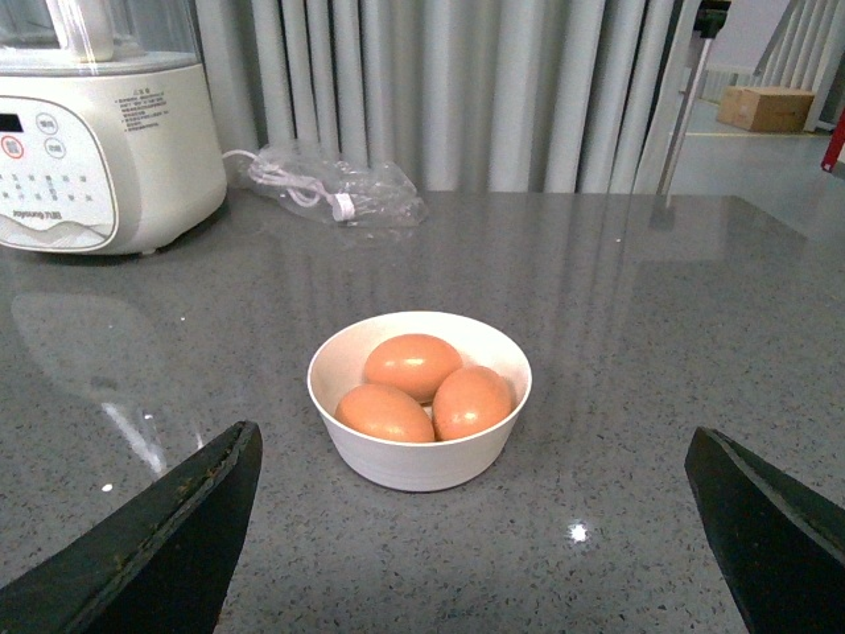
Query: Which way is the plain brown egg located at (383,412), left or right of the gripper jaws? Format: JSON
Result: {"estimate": "left"}
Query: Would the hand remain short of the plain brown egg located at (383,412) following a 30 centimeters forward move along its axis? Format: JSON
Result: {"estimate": false}
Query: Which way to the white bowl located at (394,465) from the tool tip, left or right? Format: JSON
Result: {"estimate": "left"}
